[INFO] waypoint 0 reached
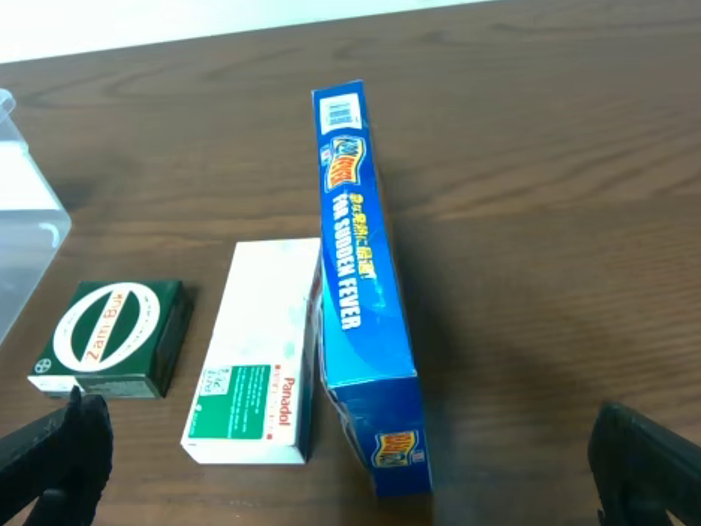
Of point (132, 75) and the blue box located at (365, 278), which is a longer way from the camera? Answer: Point (132, 75).
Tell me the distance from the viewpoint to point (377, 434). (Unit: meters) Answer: 0.155 metres.
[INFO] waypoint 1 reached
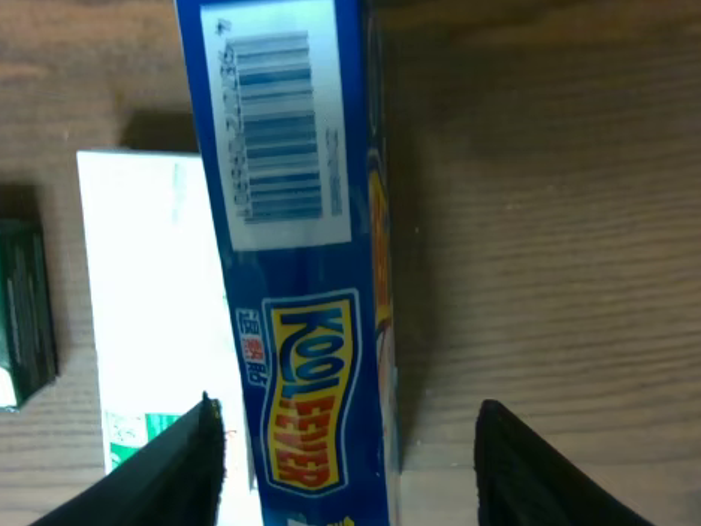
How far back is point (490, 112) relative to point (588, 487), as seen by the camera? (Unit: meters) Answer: 0.105 metres.
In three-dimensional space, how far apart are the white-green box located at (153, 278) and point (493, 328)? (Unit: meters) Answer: 0.123 metres.
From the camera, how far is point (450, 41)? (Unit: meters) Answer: 0.162 metres.
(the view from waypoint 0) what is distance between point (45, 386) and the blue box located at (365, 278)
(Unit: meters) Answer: 0.189 metres.
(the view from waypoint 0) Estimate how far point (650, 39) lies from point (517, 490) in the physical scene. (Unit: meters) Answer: 0.441 metres.
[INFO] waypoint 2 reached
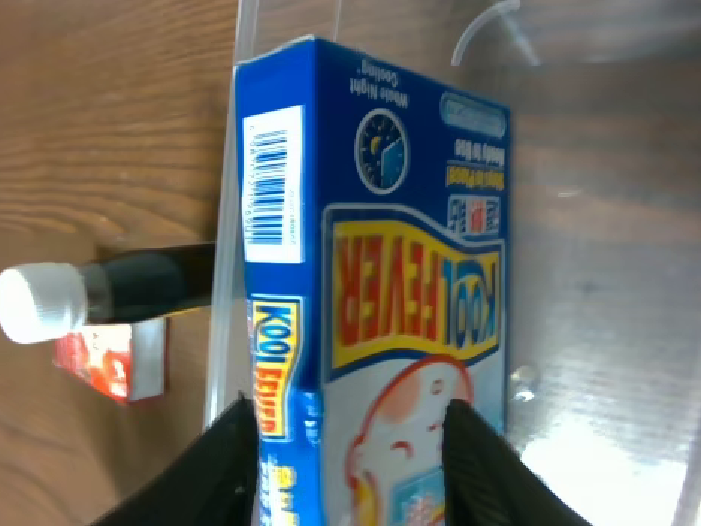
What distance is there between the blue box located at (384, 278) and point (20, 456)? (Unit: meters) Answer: 0.515 metres.
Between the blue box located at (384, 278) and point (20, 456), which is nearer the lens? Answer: The blue box located at (384, 278).
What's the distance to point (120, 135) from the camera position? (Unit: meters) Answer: 0.324 metres.
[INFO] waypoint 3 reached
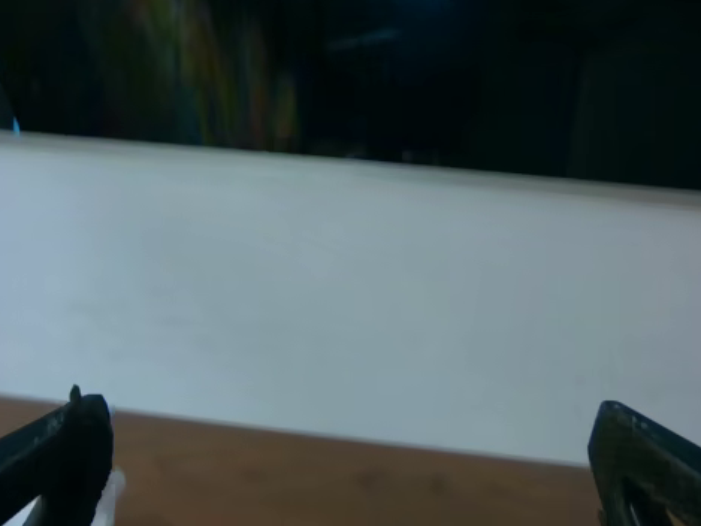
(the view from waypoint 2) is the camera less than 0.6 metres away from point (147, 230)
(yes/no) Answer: Yes.
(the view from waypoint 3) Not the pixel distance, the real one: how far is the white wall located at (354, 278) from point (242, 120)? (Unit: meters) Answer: 0.251 metres.
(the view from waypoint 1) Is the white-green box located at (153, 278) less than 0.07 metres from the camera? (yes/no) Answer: No.
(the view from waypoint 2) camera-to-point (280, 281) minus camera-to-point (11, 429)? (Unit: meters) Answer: -0.370 metres.
